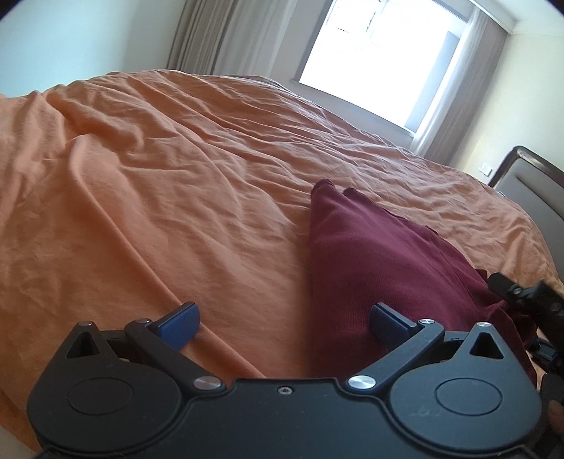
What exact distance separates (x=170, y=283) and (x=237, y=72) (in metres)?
2.734

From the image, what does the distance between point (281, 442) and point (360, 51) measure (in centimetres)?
313.5

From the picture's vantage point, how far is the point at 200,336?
136 mm

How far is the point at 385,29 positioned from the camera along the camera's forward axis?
2032mm

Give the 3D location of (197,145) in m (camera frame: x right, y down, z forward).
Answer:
(-0.121, -0.138, 0.335)

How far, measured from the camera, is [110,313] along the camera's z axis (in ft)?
0.398

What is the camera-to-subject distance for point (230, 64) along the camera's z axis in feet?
7.122

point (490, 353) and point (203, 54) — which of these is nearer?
point (490, 353)

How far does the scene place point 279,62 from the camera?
220.0 centimetres

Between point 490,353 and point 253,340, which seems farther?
point 253,340

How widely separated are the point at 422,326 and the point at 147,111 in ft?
1.459

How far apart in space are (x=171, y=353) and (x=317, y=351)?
94 mm

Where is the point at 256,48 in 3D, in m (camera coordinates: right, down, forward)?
(-0.284, -1.899, 2.035)

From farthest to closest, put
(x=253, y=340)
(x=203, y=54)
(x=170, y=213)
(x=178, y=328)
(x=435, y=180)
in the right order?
(x=203, y=54) > (x=435, y=180) > (x=170, y=213) > (x=253, y=340) > (x=178, y=328)

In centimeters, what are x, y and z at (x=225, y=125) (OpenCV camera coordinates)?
(-11.7, -23.1, 46.8)

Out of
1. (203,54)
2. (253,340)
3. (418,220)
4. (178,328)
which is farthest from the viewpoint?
(203,54)

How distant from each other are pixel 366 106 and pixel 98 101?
288.4cm

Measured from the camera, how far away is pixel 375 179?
0.485 m

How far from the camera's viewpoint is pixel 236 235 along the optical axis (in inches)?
8.81

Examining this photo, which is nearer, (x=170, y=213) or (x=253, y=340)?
(x=253, y=340)

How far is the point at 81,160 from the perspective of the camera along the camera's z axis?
206 millimetres

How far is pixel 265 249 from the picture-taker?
0.743ft

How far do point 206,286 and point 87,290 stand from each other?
0.079 m
